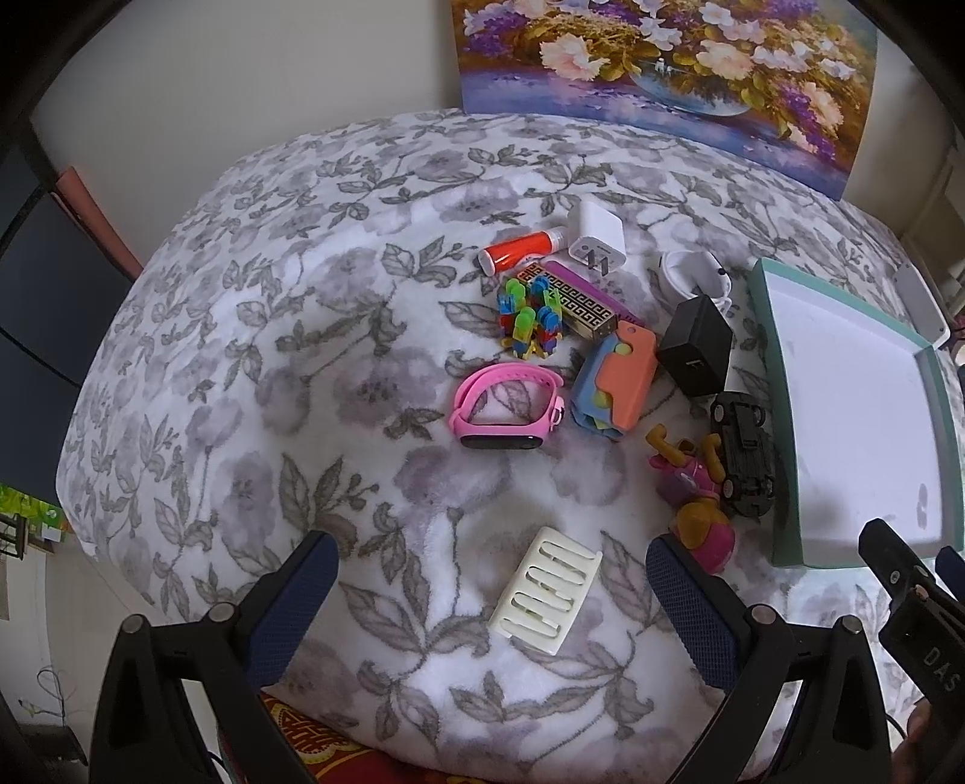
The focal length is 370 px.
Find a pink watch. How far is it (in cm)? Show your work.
Location: (477, 436)
Opposite edges: (453, 405), (564, 405)
Size in pixels = 564 − 453 = 111 px
Physical size ≈ 6.2 cm
Distance = focal length × physical size ÷ size in pixels = 370 × 6.2 ÷ 111 = 20.7 cm
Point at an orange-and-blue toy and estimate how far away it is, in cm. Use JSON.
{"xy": [611, 388], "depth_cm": 19.5}
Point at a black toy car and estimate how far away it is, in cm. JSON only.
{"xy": [739, 417], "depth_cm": 17.5}
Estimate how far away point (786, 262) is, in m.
0.243
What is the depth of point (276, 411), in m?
0.233
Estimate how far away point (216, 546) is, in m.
0.200
